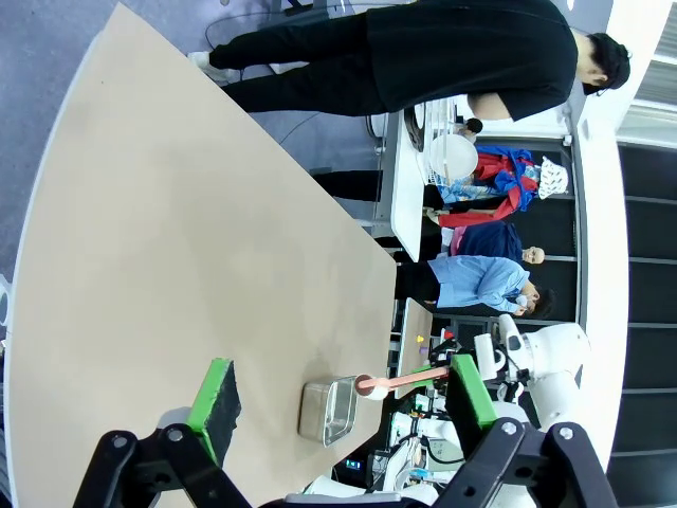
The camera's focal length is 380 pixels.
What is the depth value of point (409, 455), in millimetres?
2496 mm
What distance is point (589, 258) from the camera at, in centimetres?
361.6 cm
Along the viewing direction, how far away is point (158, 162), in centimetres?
34.0 cm
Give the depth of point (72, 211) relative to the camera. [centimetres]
25.5 cm
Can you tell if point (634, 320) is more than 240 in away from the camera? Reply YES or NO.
NO
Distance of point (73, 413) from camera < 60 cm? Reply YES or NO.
YES
